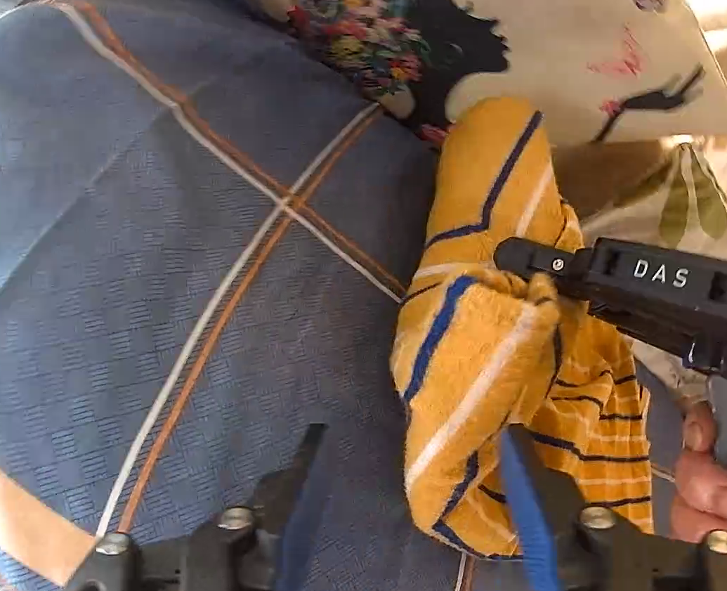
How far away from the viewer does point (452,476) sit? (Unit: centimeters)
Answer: Roughly 15.0 centimeters.
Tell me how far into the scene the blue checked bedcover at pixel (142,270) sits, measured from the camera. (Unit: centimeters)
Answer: Roughly 17.7 centimeters.
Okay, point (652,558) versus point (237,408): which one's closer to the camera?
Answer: Point (652,558).
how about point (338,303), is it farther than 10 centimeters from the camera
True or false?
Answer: True.
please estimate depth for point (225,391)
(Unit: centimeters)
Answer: Roughly 18.1 centimeters.
